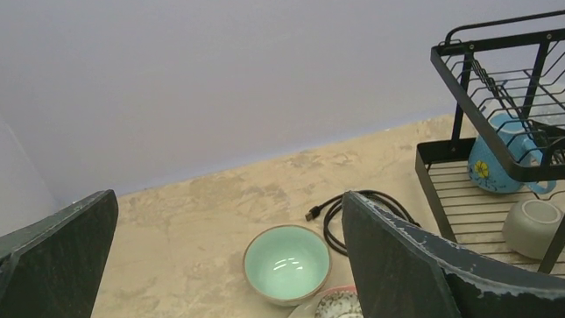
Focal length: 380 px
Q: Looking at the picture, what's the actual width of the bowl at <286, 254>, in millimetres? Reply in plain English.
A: To grasp the bowl at <286, 254>, the gripper must open about 112mm.
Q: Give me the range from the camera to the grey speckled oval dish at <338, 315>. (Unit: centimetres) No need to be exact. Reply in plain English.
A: Looking through the camera, the grey speckled oval dish at <338, 315> is about 48cm away.
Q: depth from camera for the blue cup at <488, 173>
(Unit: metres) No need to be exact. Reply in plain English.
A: The blue cup at <488, 173> sits 0.57m from the camera.
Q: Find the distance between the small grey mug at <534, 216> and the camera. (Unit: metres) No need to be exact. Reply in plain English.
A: From the lens, the small grey mug at <534, 216> is about 0.47m away.
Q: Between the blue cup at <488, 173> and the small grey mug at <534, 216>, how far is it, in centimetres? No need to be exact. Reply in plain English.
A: The actual distance between the small grey mug at <534, 216> and the blue cup at <488, 173> is close to 11cm.
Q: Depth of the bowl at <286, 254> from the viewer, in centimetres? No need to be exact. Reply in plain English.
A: In camera coordinates, the bowl at <286, 254> has a depth of 54cm.
